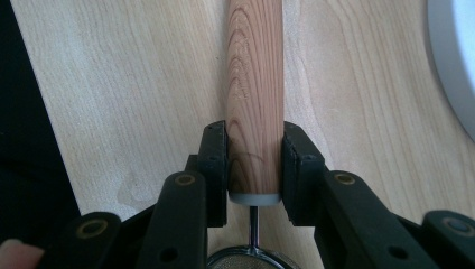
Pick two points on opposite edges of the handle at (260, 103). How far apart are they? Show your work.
True span ≈ 1.9 cm
Edge pixels: (227, 103), (282, 103)
Apparent span = 282 − 227 = 55 px
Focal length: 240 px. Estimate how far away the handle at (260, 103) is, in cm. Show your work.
Distance = focal length × true span ÷ apparent span = 240 × 1.9 ÷ 55 = 8.3 cm
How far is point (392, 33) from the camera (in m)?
0.110
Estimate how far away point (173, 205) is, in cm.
6.1
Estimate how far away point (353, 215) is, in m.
0.057
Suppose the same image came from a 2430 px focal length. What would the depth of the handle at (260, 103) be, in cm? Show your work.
Distance = focal length × true span ÷ apparent span = 2430 × 1.9 ÷ 55 = 83.9 cm
